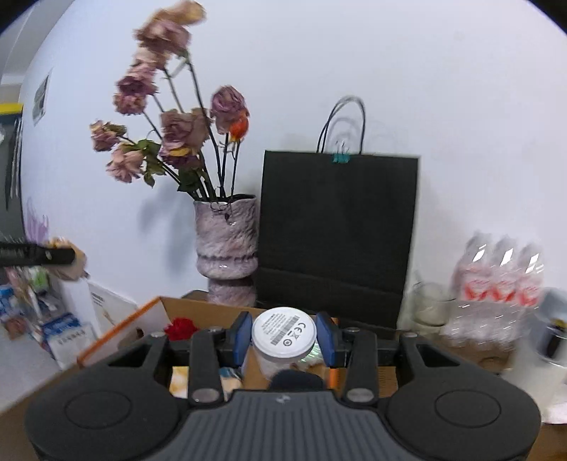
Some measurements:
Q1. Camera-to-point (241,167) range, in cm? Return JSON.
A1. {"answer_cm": 53.7}

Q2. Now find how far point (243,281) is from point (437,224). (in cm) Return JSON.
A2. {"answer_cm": 38.8}

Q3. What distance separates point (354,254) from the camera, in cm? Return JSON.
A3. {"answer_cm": 38.8}

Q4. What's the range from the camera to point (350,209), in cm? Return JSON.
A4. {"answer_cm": 37.9}

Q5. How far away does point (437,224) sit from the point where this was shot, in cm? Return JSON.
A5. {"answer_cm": 42.3}

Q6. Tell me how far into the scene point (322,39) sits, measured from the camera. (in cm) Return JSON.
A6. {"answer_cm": 39.4}

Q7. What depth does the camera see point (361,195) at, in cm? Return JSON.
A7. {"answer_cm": 36.5}

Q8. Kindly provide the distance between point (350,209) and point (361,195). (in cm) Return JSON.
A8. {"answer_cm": 2.8}

